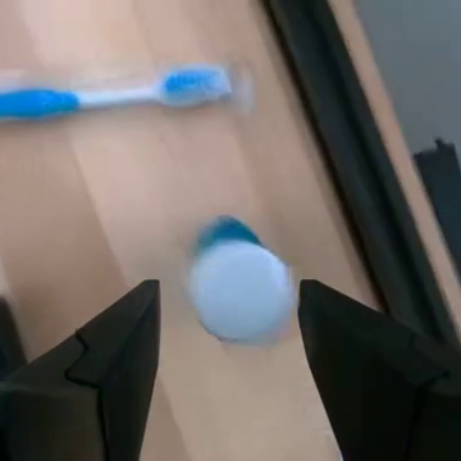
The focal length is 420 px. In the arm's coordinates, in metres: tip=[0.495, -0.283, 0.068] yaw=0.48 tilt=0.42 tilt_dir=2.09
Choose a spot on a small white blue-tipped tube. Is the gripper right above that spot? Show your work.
Small white blue-tipped tube: at (238, 284)
Spot straight below the gripper: (235, 297)
Error right in the picture ≈ -0.001 m
Error up in the picture ≈ 0.005 m
Picture right, in the arm's axes = (cos(yaw), sin(yaw)) = (cos(0.48), sin(0.48)) = (0.887, 0.462)
Picture up, in the arm's axes = (-sin(yaw), cos(yaw)) = (-0.462, 0.887)
Move = error right × picture right + error up × picture up = -0.001 × (0.887, 0.462) + 0.005 × (-0.462, 0.887) = (-0.003, 0.004) m
Goal = tip + move = (0.495, -0.283) + (-0.003, 0.004) = (0.492, -0.279) m
Length of the move = √((-0.003)² + 0.004²) = 0.005 m
Lined up (within 0.02 m)? 0.005 < 0.02, so yes
